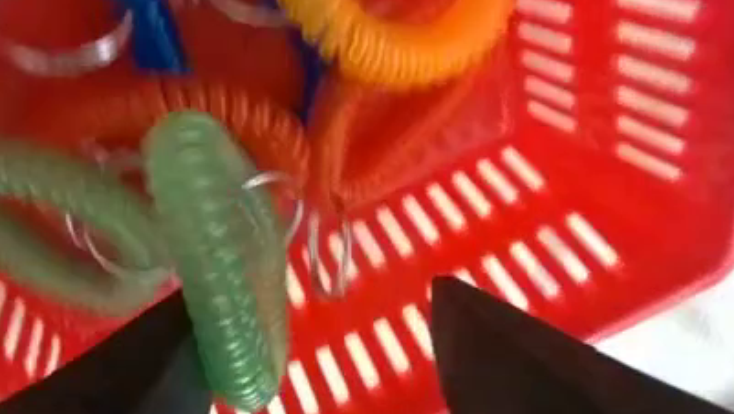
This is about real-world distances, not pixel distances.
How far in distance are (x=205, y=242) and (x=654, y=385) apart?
0.056m

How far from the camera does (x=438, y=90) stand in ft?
0.439

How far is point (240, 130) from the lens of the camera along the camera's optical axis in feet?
0.341

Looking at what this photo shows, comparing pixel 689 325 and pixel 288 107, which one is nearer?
pixel 288 107

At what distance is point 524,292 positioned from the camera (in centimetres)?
13.2

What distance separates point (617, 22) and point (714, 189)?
3.5 cm

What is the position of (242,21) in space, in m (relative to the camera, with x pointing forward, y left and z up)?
(0.113, 0.024, 0.036)

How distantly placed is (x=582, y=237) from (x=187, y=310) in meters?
0.092

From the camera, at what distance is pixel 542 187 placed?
0.147 m

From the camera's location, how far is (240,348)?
0.084 meters

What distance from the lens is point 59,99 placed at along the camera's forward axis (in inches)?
4.16

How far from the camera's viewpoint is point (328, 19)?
0.095m

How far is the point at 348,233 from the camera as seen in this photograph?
0.482ft

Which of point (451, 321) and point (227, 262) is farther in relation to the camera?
point (451, 321)

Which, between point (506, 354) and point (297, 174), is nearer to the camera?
point (506, 354)

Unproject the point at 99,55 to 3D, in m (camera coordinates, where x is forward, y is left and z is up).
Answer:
(0.101, 0.048, 0.027)

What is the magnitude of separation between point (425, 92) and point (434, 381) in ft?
0.201

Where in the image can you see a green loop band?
(218,255)

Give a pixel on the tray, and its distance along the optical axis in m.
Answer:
[652, 138], 0.122 m
